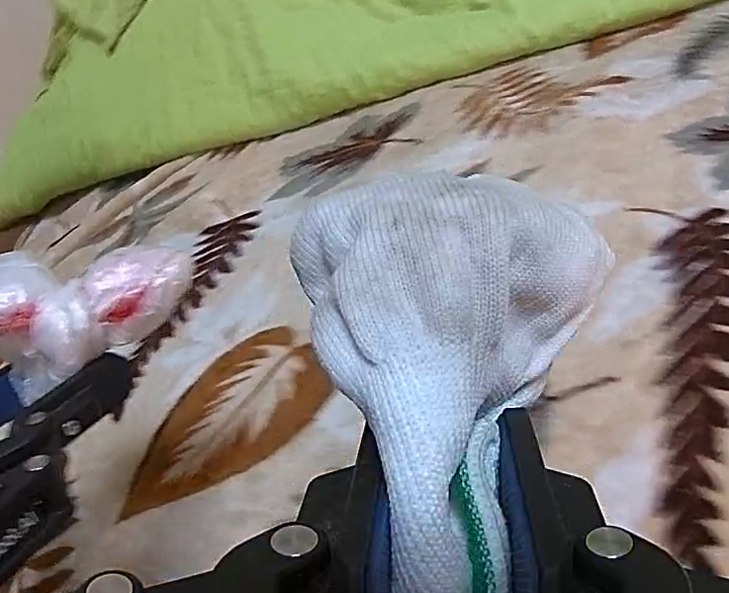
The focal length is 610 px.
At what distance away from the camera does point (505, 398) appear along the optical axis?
0.109m

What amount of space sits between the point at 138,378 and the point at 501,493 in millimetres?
383

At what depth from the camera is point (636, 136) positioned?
1.341 ft

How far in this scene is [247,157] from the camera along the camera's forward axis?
67.0cm

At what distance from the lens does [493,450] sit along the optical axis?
0.103 m

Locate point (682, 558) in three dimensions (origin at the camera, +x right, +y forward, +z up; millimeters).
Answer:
(120, 199, -105)

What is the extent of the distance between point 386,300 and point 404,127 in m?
0.494

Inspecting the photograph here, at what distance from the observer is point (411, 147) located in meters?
0.532

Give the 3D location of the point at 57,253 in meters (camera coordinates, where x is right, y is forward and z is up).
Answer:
(-0.379, 0.678, 0.047)

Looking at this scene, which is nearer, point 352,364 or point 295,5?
point 352,364

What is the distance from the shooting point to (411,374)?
0.326 ft

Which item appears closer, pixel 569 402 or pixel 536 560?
pixel 536 560

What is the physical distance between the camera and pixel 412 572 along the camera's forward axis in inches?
3.51

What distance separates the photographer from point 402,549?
3.53 inches

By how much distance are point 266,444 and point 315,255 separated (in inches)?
9.11

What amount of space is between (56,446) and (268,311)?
0.886 ft

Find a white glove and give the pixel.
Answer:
(441, 304)

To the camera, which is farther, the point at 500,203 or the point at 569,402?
the point at 569,402
